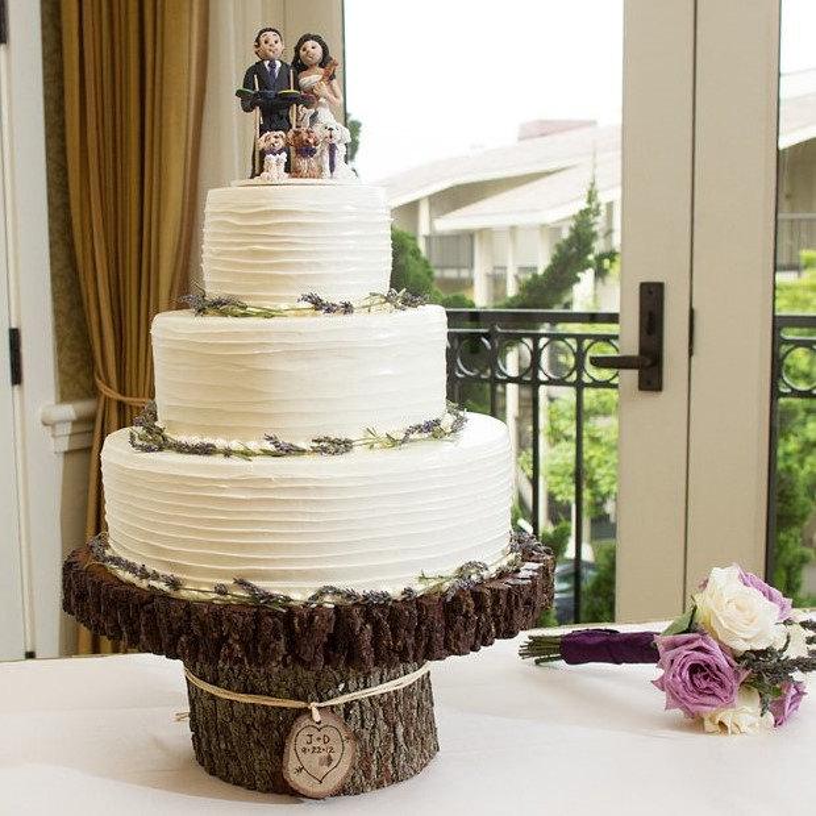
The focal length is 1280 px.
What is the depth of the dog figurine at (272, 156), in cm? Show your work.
Edge pixels: (272, 131), (274, 180)
Actual span ≈ 5.1 cm
Apparent span = √((274 - 272)² + (180 - 131)²) = 49 px
Depth = focal length × actual span / apparent span = 1280 × 5.1 / 49 = 133.2 cm
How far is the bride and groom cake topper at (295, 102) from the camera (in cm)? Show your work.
Edge pixels: (271, 27), (298, 176)
Actual span ≈ 16.1 cm
Apparent span = √((298 - 271)² + (176 - 27)²) = 151 px
Depth = focal length × actual span / apparent span = 1280 × 16.1 / 151 = 136.5 cm
